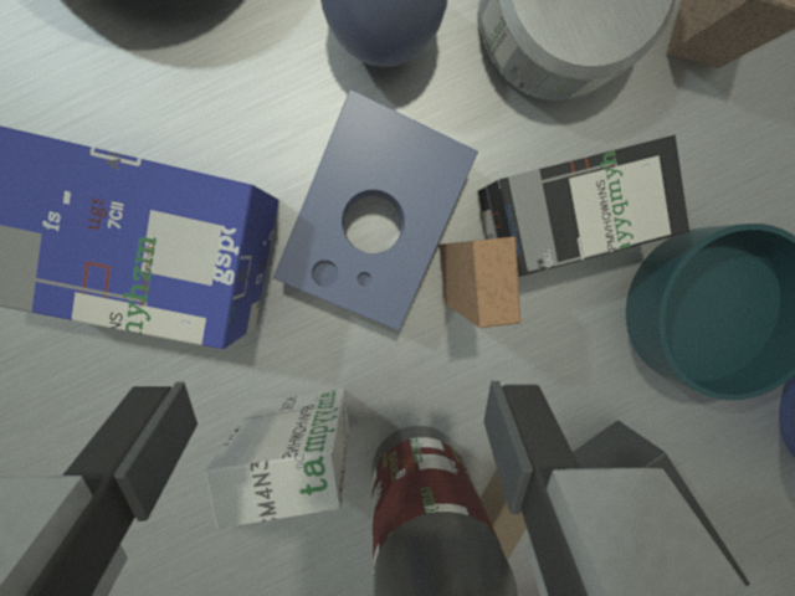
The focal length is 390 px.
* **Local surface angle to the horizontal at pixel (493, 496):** 90°
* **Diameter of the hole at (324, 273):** 1.3 cm
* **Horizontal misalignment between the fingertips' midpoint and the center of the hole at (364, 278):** 2.5 cm
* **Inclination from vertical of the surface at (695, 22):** 0°
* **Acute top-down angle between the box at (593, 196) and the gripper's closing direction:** 15°
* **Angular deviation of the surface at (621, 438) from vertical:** 0°
